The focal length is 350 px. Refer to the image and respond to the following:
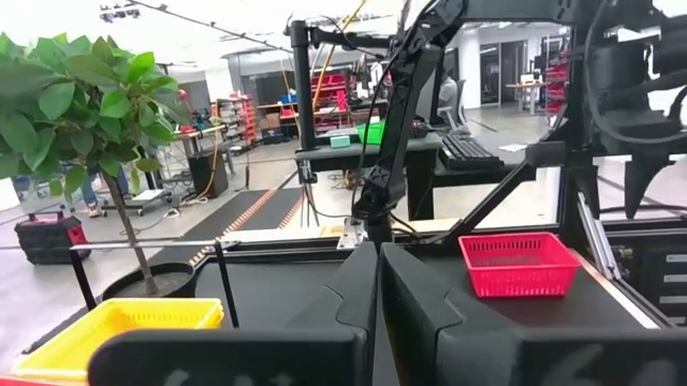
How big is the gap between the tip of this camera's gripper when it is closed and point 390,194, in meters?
0.531

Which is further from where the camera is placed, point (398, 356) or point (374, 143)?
point (374, 143)

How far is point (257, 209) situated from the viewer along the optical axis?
353.4 centimetres

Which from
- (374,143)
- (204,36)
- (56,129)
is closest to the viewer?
(56,129)

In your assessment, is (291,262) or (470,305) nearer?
(470,305)

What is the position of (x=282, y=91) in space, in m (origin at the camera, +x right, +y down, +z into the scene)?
(-0.801, -1.319, 4.385)

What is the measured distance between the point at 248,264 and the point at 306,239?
0.131m

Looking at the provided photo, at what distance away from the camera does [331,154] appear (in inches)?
43.53

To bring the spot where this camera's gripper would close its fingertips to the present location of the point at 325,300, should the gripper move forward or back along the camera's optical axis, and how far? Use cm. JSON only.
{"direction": "back", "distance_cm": 4.3}

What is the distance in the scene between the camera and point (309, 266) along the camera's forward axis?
674 millimetres

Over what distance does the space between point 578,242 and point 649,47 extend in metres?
0.360

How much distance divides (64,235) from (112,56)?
338.0cm

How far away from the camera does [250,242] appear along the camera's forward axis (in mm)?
794

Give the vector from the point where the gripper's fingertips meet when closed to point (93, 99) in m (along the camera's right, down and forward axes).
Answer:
(-0.259, -0.115, 0.230)

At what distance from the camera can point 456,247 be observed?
2.147 feet

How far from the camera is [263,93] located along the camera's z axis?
171.97 inches

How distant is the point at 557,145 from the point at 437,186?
0.455 metres

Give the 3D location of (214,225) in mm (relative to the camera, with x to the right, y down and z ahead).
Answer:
(-1249, 281, 3279)

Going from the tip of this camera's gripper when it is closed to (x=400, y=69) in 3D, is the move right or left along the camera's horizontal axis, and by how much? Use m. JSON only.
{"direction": "right", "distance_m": 0.075}

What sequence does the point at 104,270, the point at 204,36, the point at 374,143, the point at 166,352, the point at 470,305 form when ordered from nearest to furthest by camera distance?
the point at 166,352
the point at 470,305
the point at 374,143
the point at 104,270
the point at 204,36

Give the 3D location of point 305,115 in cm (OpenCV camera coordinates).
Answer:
(-12.9, -25.6, 110.1)

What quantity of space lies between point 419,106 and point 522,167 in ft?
1.617

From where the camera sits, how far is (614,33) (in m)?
0.384

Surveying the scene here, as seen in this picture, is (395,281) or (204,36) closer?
(395,281)

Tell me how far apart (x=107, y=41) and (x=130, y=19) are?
4181 mm

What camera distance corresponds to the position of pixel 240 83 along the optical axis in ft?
14.006

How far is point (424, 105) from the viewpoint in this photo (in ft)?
3.328
